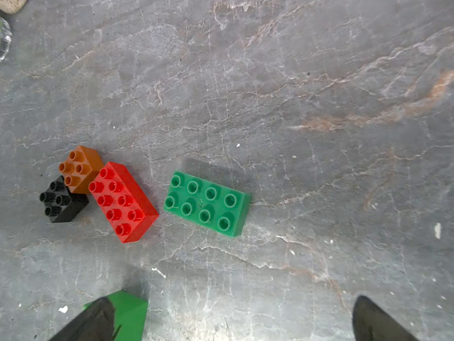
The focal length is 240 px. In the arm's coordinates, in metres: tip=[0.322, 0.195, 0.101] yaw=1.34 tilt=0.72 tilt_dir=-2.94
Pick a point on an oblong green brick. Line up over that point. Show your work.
Oblong green brick: pixel (207, 203)
Where the gripper would land: (278, 266)
Offset right in the image ≈ -0.050 m
Offset up in the image ≈ 0.043 m
Image right, in the arm's axes = (cos(yaw), sin(yaw)) = (cos(1.34), sin(1.34)) = (0.229, 0.973)
Image up, in the arm's axes = (-sin(yaw), cos(yaw)) = (-0.973, 0.229)
Move = offset right * image right + offset up * image up = -0.050 * (0.229, 0.973) + 0.043 * (-0.973, 0.229) = (-0.053, -0.039) m
New position = tip + move = (0.322, 0.195) + (-0.053, -0.039) = (0.269, 0.156) m
Length of the move = sqrt((-0.053)^2 + (-0.039)^2) = 0.066 m
Already lined up (within 0.02 m)? 0.066 >= 0.02, so no
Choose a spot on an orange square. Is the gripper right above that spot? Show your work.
Orange square: pixel (80, 167)
Where the gripper would land: (278, 266)
Offset right in the image ≈ -0.183 m
Offset up in the image ≈ 0.075 m
Image right, in the arm's axes = (cos(yaw), sin(yaw)) = (cos(1.34), sin(1.34)) = (0.229, 0.973)
Image up, in the arm's axes = (-sin(yaw), cos(yaw)) = (-0.973, 0.229)
Move = offset right * image right + offset up * image up = -0.183 * (0.229, 0.973) + 0.075 * (-0.973, 0.229) = (-0.115, -0.161) m
New position = tip + move = (0.322, 0.195) + (-0.115, -0.161) = (0.207, 0.034) m
Length of the move = sqrt((-0.115)^2 + (-0.161)^2) = 0.198 m
Lined up (within 0.02 m)? 0.198 >= 0.02, so no
